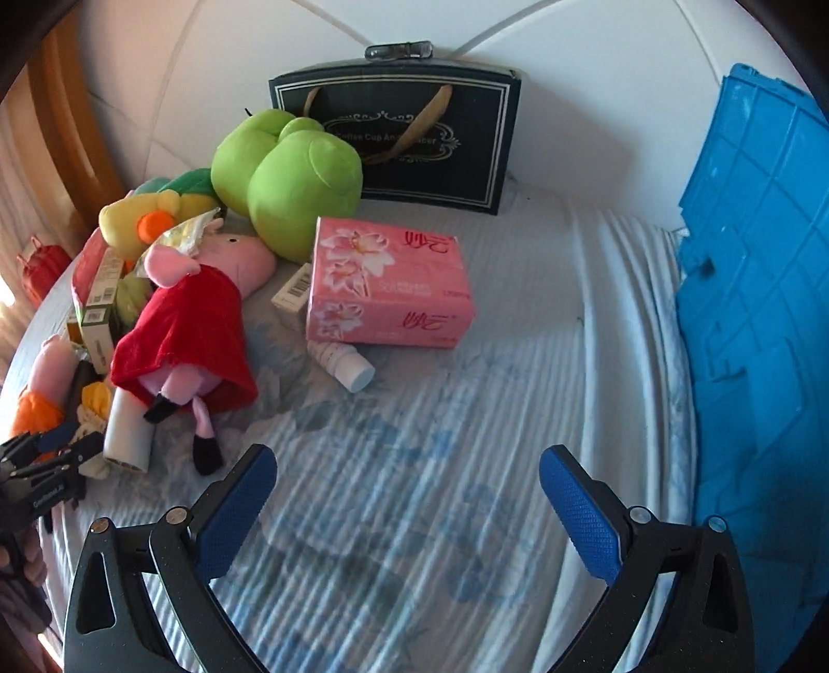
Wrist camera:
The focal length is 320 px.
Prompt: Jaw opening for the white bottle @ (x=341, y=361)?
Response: 2.6cm

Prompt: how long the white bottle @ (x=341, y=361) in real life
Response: I'd put the white bottle @ (x=341, y=361) at 4.6cm.

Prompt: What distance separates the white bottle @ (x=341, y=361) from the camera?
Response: 22.6cm from the camera.

